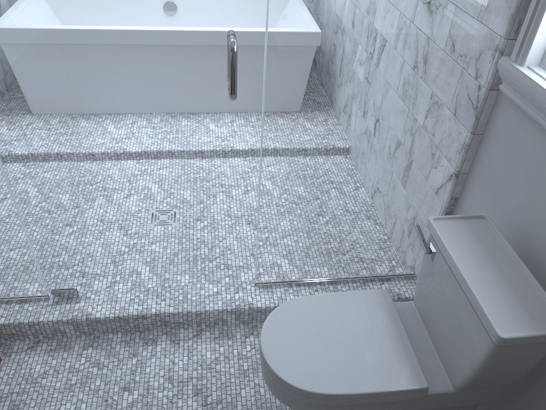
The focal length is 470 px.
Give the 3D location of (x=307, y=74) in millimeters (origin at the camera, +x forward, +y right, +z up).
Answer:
(4594, 334, 1267)

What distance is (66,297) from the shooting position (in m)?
1.90

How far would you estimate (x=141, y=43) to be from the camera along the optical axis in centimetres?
411

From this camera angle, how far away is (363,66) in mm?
4406

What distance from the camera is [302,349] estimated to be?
136 cm

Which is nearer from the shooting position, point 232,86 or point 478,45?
point 232,86

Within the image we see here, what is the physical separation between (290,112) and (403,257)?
173 cm

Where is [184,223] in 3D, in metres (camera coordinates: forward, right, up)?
(3.50, -0.66, -0.14)

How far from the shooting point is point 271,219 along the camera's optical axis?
376 cm

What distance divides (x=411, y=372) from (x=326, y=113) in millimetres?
3688

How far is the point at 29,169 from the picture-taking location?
3776 millimetres

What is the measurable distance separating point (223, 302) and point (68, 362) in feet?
2.04

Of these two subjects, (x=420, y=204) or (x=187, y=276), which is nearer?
(x=187, y=276)

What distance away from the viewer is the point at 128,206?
3.53 m

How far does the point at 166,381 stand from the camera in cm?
175

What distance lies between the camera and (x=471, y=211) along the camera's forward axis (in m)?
1.71

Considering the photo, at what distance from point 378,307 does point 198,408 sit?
74 centimetres

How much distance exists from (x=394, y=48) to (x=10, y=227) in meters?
3.45

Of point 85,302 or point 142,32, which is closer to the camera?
point 85,302

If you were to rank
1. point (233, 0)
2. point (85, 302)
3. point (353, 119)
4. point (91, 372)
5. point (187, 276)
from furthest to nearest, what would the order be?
1. point (233, 0)
2. point (353, 119)
3. point (187, 276)
4. point (85, 302)
5. point (91, 372)

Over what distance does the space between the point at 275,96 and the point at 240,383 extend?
3246mm

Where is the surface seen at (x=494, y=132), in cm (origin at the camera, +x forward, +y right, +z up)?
(155, 73, 24)

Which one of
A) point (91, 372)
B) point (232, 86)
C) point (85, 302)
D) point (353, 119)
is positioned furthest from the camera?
point (353, 119)
